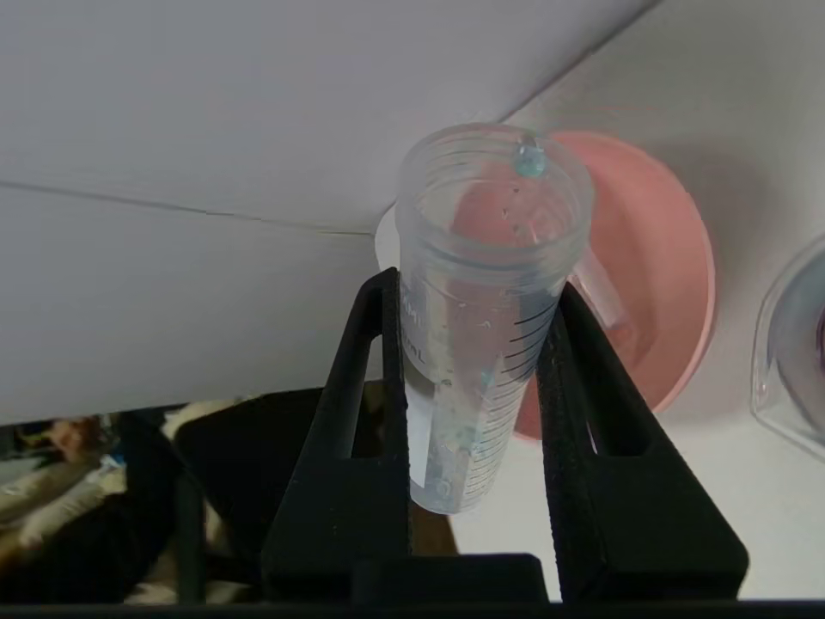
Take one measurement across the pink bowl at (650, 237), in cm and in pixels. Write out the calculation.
Real size: about 10.5 cm
Edge pixels: (614, 139), (689, 376)
Apparent size = sqrt((689 - 614)^2 + (376 - 139)^2) = 249 px
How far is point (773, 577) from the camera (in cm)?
26.6
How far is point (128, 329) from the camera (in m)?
0.500
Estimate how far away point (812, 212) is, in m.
0.257
